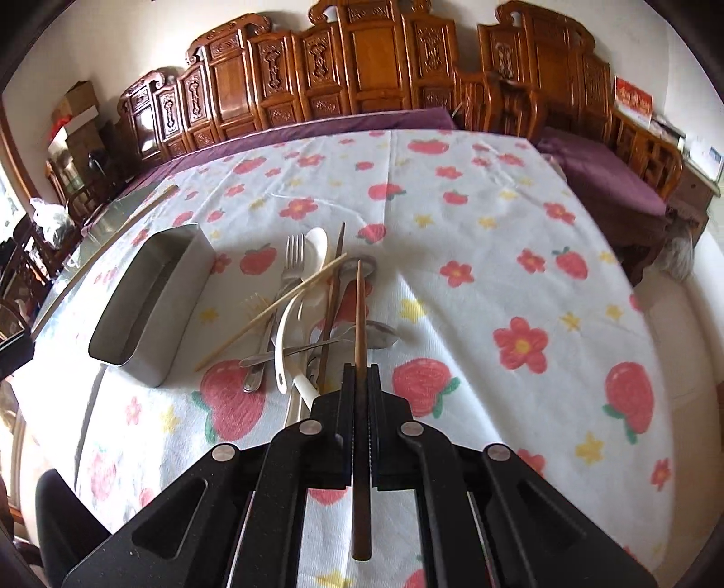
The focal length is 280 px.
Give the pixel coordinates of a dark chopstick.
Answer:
[359, 317]

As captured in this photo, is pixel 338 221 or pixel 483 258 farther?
pixel 338 221

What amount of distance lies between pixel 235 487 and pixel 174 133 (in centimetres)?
179.1

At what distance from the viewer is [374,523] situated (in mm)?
149

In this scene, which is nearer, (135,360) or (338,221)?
(135,360)

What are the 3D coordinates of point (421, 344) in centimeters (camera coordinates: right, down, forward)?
(5.1, 3.3, 22.9)

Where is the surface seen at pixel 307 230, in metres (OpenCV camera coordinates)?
(-0.067, -0.095, 0.341)

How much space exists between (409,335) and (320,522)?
169 millimetres

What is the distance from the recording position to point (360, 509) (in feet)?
0.235

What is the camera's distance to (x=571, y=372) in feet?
0.618

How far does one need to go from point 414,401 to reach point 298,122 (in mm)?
1304

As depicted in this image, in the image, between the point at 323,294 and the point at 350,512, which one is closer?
the point at 350,512

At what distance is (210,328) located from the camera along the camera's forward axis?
0.270 meters

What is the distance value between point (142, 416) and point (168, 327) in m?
0.106

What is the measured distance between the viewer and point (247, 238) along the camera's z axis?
35.4cm

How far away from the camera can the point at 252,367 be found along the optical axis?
23.6 centimetres

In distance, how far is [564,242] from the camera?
277 millimetres

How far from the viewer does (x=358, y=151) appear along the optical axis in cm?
47.5
